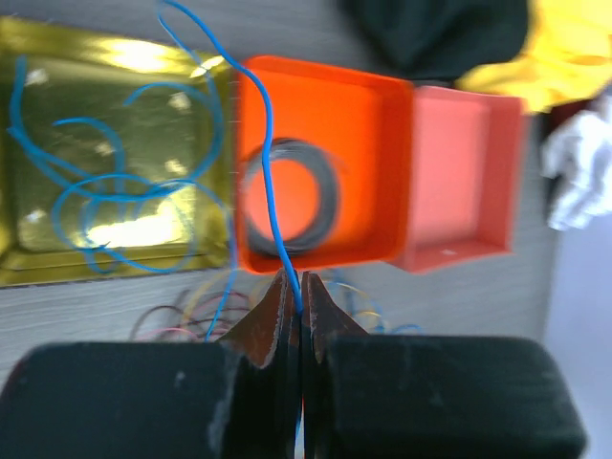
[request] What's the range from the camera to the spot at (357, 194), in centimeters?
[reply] 43.2 cm
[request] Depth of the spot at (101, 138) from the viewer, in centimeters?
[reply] 29.8 cm
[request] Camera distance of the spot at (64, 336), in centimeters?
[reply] 31.1 cm
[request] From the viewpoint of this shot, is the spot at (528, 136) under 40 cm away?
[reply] no
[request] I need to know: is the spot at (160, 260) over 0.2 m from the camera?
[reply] yes
